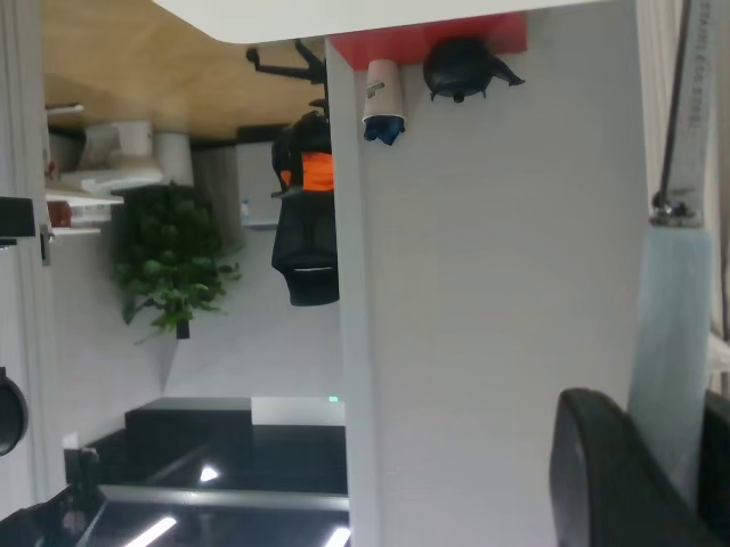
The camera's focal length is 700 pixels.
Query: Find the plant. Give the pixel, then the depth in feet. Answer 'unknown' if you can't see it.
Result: (171,269), 17 ft
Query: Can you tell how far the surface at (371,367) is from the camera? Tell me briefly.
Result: Roughly 6 ft from the viewpoint.
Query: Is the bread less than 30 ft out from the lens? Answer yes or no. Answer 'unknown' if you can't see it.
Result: unknown
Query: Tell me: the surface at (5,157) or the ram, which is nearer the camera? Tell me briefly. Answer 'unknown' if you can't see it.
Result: unknown
